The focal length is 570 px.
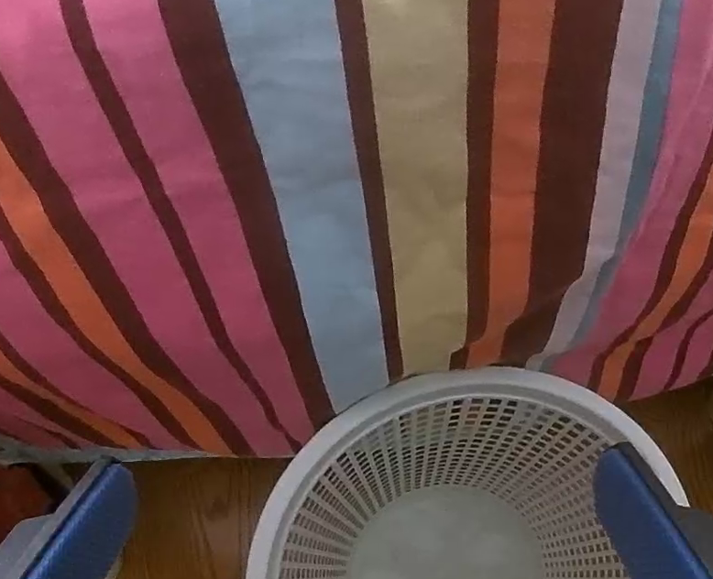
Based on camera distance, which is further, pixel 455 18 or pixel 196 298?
pixel 196 298

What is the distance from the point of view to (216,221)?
0.18m

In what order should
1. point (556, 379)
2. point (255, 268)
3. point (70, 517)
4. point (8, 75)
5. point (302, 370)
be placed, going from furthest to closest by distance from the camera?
point (556, 379) > point (302, 370) > point (255, 268) > point (8, 75) > point (70, 517)

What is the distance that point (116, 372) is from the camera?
24.4cm

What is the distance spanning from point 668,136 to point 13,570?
0.22 meters

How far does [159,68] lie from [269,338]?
0.409 feet

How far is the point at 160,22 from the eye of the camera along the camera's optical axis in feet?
0.42

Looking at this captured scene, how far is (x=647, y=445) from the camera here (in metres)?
0.27

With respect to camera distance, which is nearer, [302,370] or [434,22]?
[434,22]

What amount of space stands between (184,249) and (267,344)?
0.06m

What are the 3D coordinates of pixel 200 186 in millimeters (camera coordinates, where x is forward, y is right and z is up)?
(174, -50, 33)

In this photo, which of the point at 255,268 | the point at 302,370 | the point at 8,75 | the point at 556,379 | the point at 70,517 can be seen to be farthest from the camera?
the point at 556,379

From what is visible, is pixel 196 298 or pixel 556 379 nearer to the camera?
pixel 196 298

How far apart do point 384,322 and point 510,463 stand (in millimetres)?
215

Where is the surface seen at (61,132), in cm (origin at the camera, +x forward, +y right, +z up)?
(14.8, -8.8, 4.8)

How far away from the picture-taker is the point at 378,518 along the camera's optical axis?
1.490 ft

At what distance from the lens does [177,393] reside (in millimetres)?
271

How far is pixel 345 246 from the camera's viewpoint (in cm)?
20.1

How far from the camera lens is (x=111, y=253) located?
189mm

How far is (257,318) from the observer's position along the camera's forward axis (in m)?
0.22

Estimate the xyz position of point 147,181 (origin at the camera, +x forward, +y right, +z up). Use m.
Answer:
(0.169, -0.066, 0.034)

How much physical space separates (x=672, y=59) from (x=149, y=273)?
0.20m

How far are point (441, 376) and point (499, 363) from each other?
3.2cm
